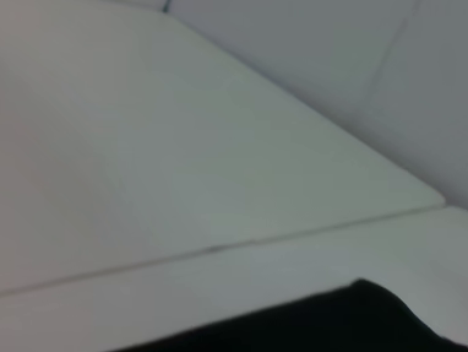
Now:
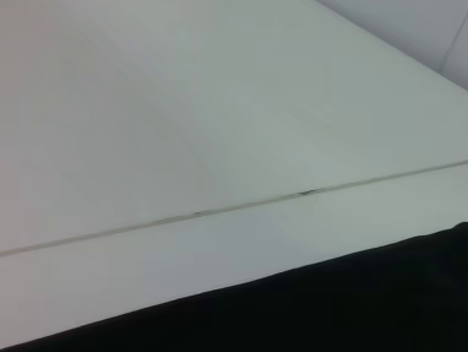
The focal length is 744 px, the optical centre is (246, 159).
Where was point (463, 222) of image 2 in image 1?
[359, 279]
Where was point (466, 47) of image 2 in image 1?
[373, 108]
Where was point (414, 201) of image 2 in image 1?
[316, 258]
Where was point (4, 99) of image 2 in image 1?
out of view
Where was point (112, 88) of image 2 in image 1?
[25, 142]
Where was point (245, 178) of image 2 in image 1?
[154, 234]
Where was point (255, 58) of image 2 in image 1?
[172, 113]
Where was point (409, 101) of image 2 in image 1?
[318, 158]
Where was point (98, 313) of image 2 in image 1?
out of view
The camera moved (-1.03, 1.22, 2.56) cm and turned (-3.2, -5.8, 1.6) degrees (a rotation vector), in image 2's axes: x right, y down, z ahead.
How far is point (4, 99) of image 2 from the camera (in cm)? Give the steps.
Same point in image 1: out of view, so can't triangulate
Depth ≈ 53.2 cm
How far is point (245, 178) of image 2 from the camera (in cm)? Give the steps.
Same point in image 1: (154, 234)
Lens distortion: small
Corrected for the turn = (154, 234) rotated by (3.2, 5.8, -1.6) degrees = (232, 193)
Parallax in y = 193 - 178 = 15 px
Pixels from centre = 193 - 159 = 34 px
Depth = (focal length * move down - pixels from centre * move ahead) / parallax = (744 * 1.22 - 34 * 2.56) / 15 = (907.68 - 87.04) / 15 = 820.64 / 15 = 54.7 cm
